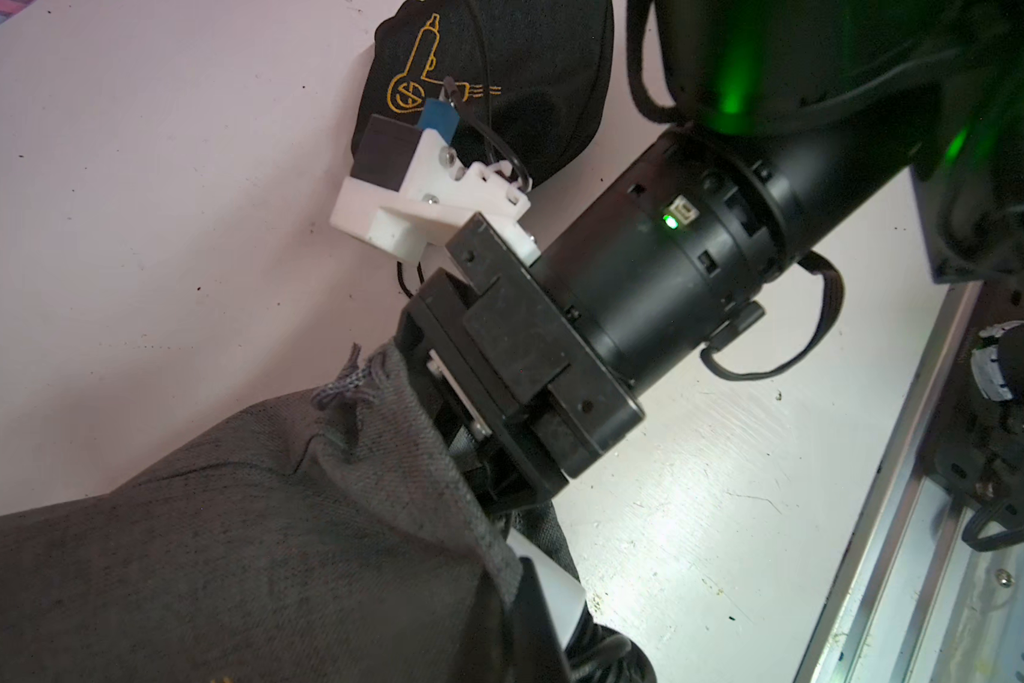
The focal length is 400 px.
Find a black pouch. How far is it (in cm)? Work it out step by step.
Location: (548, 38)
Edge pixels: (374, 58), (605, 97)
Size in the image = sqrt((605 - 374)^2 + (97 - 58)^2) = 234 px
Real size ≈ 15.2 cm
Depth = focal length * real size / size in the image = 400 * 15.2 / 234 = 26.0 cm
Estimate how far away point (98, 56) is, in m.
0.31
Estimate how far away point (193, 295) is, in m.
0.27
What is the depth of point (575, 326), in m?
0.11
